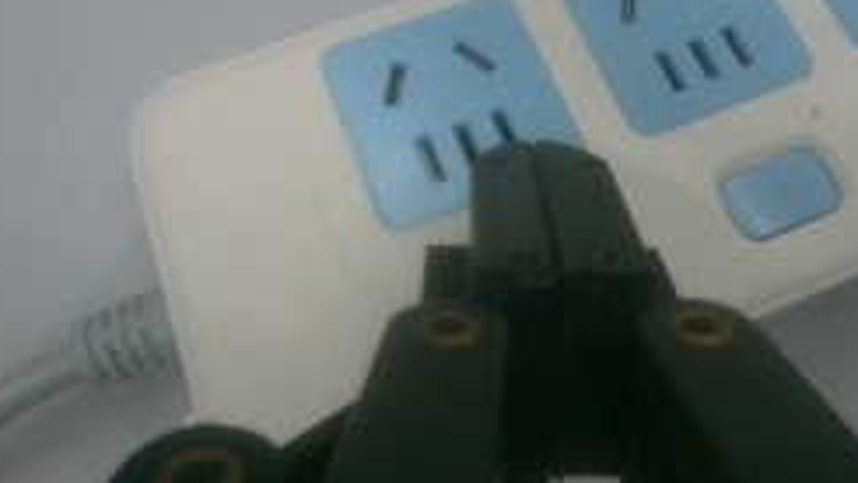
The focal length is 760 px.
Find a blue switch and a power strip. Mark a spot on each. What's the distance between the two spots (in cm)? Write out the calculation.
Blue switch: pixel (779, 194), depth ≈ 11.8 cm
Power strip: pixel (835, 54), depth ≈ 12.7 cm
Difference in the image plane ≈ 2.6 cm
Depth difference = 12.7 - 11.8 = 0.9 cm
Straight-line distance = √(difference in the image plane² + depth difference²) = √(2.6² + 0.9²) = 2.8 cm
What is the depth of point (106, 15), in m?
0.16
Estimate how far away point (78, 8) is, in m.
0.17
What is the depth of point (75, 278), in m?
0.14
